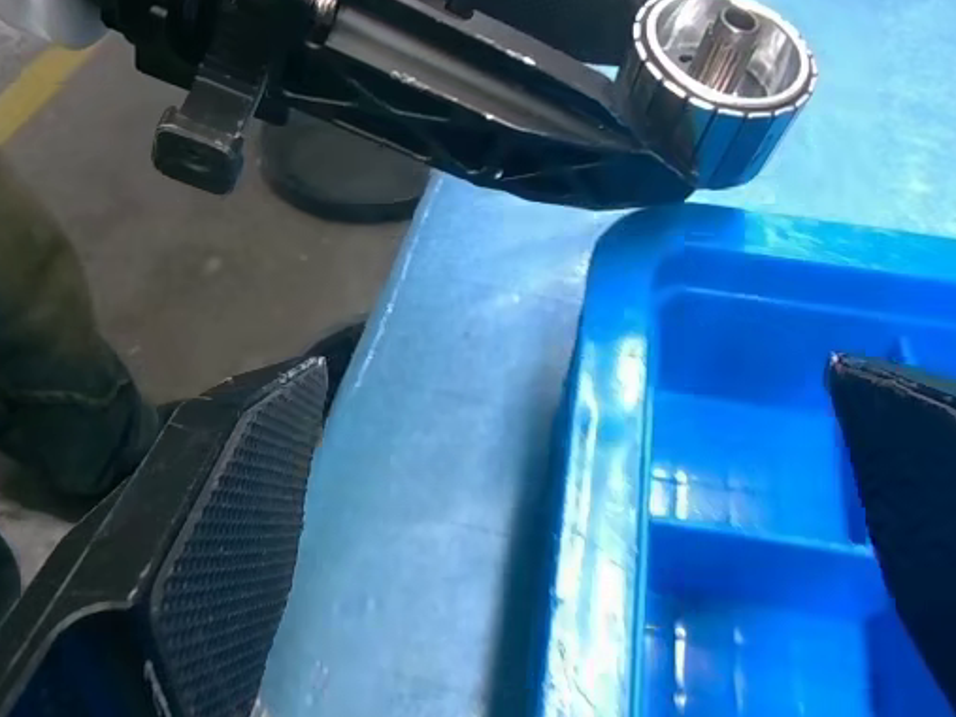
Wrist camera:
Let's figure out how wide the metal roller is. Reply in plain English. I'd say 31 mm.
